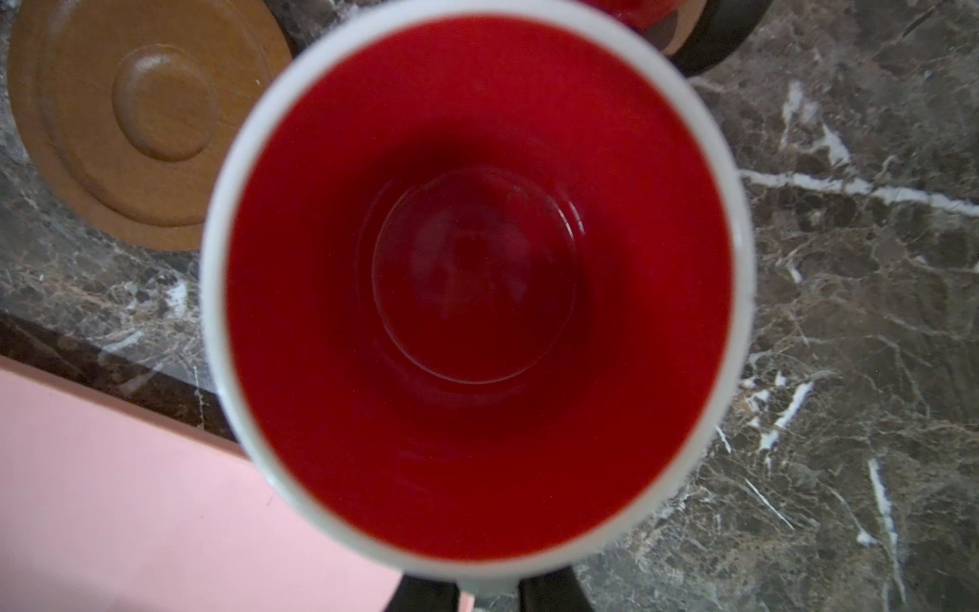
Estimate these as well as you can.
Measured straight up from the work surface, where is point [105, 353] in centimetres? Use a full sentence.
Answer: Point [105, 353] is 0.0 centimetres above the work surface.
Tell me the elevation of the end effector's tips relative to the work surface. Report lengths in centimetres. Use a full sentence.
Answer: The tool tip's height over the work surface is 7.1 centimetres.
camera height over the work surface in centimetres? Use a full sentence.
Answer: The camera is 15.8 centimetres above the work surface.
